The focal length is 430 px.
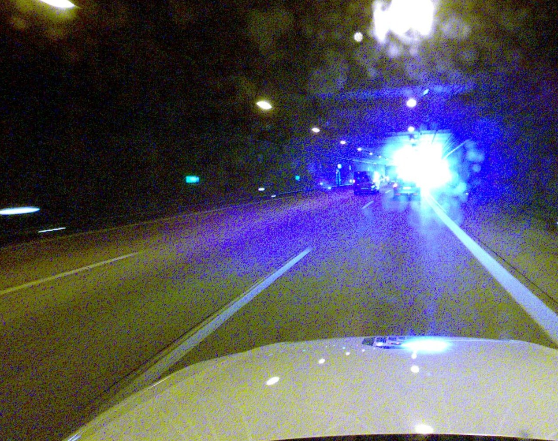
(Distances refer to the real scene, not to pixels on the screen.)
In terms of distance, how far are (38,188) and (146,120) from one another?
6325 millimetres

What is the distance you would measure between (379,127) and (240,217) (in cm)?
1858

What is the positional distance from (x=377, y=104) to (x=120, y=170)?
1378cm

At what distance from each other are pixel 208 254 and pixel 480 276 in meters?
5.43

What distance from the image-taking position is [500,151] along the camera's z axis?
799 inches

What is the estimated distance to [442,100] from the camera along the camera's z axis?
23.1m

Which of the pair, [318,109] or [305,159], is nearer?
[318,109]

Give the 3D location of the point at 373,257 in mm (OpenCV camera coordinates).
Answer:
(1756, 702, 7900)

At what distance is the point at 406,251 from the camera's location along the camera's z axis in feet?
27.4

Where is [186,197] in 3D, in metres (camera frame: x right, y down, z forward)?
(-4.38, -1.19, 23.31)

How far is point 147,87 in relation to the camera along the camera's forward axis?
16520 millimetres

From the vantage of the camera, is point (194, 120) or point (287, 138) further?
point (287, 138)

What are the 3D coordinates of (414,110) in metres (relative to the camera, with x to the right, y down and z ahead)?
(8.86, -7.16, 26.78)

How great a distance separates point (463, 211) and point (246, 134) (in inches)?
705

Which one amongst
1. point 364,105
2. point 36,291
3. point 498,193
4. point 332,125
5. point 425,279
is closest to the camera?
point 425,279

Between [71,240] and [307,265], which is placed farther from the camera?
[71,240]

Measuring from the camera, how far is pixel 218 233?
12694mm

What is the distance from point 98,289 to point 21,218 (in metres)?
8.89

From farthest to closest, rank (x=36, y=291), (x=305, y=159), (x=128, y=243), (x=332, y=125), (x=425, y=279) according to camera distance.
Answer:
(x=305, y=159)
(x=332, y=125)
(x=128, y=243)
(x=36, y=291)
(x=425, y=279)

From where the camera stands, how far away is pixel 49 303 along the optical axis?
6.34 metres

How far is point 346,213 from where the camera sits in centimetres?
1772

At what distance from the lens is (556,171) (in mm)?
12528

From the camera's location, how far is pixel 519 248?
25.6 feet
